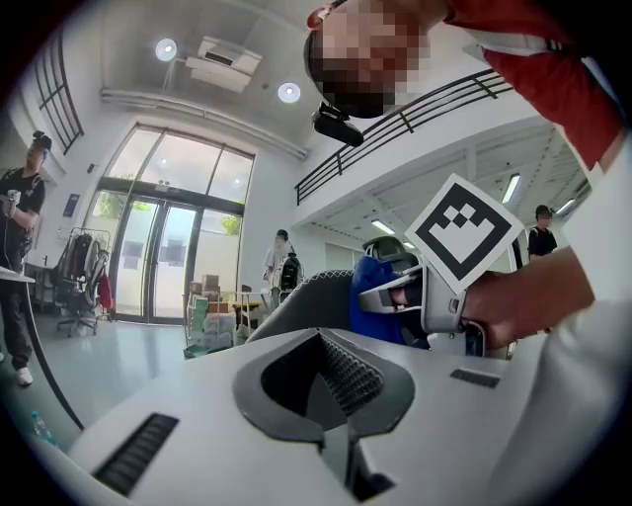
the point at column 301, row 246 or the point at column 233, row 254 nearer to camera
point at column 233, row 254

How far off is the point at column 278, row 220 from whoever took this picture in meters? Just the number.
3.52

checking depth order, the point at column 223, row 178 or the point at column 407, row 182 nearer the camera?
point at column 407, row 182

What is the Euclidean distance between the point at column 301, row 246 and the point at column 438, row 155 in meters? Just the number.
3.32

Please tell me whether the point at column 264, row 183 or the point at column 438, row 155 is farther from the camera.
point at column 264, row 183

